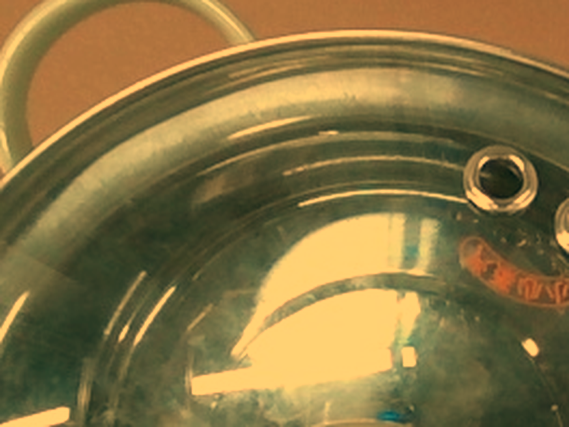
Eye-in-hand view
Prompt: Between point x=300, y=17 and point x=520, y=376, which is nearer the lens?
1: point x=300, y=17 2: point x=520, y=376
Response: 2

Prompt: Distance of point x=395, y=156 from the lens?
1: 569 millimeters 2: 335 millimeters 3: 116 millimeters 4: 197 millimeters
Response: 4

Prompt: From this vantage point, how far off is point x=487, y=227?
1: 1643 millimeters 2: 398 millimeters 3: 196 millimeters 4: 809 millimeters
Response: 3

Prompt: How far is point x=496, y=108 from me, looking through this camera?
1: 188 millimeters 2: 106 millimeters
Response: 1

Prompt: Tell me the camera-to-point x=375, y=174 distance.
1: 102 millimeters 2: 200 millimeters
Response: 2

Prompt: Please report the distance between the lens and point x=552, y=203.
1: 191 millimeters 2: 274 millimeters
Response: 1

